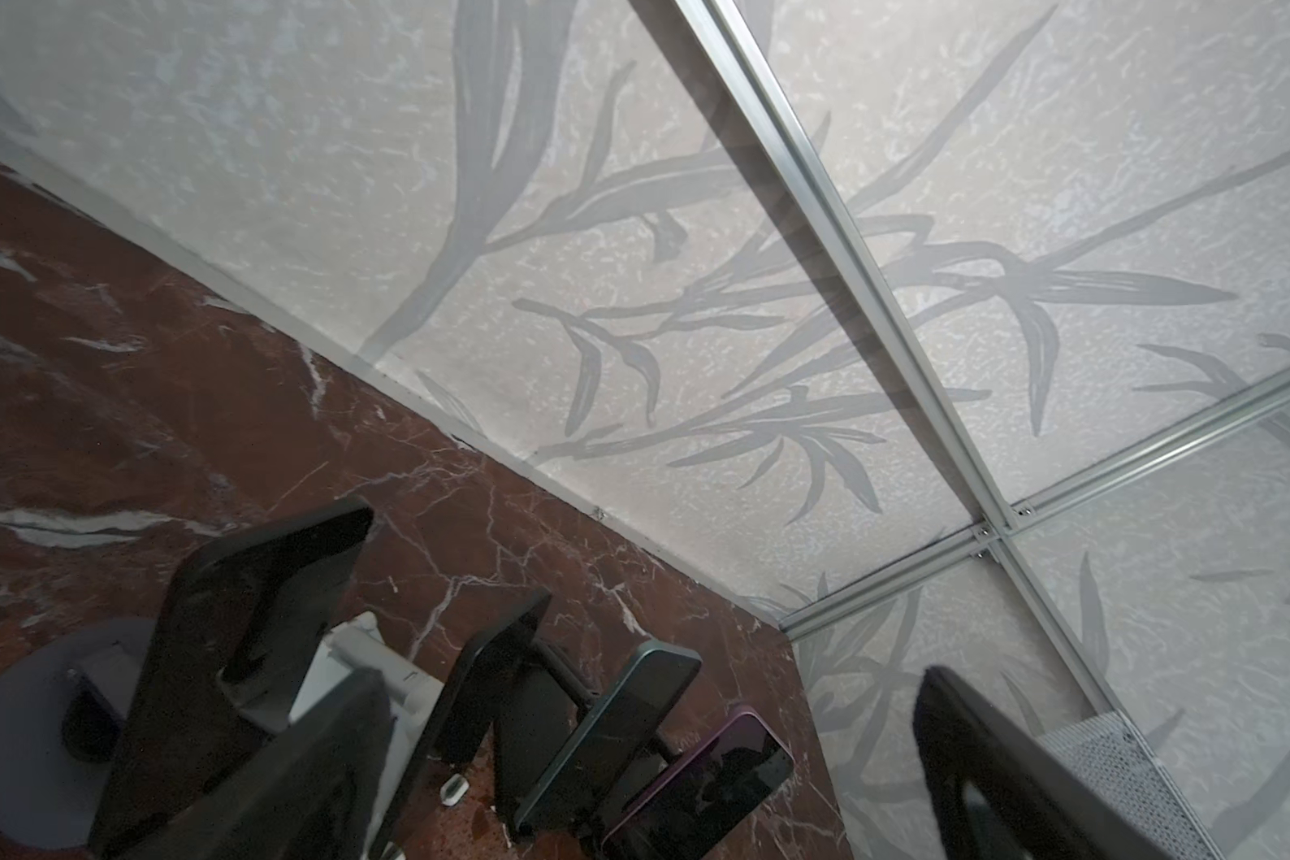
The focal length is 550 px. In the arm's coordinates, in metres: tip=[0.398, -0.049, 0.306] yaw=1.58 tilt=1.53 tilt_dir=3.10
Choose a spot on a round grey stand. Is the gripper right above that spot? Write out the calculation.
Round grey stand: at (35, 790)
Spot straight below the gripper: below the picture
Gap right in the picture ~ -0.040 m
Gap up in the picture ~ 0.059 m
Picture right, in the arm's axes = (cos(yaw), sin(yaw)) = (cos(1.58), sin(1.58)) = (-0.009, 1.000)
Picture up, in the arm's axes = (-sin(yaw), cos(yaw)) = (-1.000, -0.009)
Move = gap right * picture right + gap up * picture up = -0.040 * (-0.009, 1.000) + 0.059 * (-1.000, -0.009) = (-0.059, -0.041) m
Goal = tip + move = (0.398, -0.049) + (-0.059, -0.041) = (0.339, -0.090) m
Distance to move = sqrt((-0.059)**2 + (-0.041)**2) = 0.072 m
Lined up (within 0.02 m)? 0.072 >= 0.02, so no
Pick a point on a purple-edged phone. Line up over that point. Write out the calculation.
Purple-edged phone: at (712, 787)
Spot straight below the gripper: below the picture
Gap right in the picture ~ 0.303 m
Gap up in the picture ~ 0.152 m
Picture right, in the arm's axes = (cos(yaw), sin(yaw)) = (cos(1.58), sin(1.58)) = (-0.009, 1.000)
Picture up, in the arm's axes = (-sin(yaw), cos(yaw)) = (-1.000, -0.009)
Move = gap right * picture right + gap up * picture up = 0.303 * (-0.009, 1.000) + 0.152 * (-1.000, -0.009) = (-0.155, 0.302) m
Goal = tip + move = (0.398, -0.049) + (-0.155, 0.302) = (0.243, 0.253) m
Distance to move = sqrt((-0.155)**2 + 0.302**2) = 0.339 m
Lined up before moving (within 0.02 m)? 0.339 >= 0.02, so no
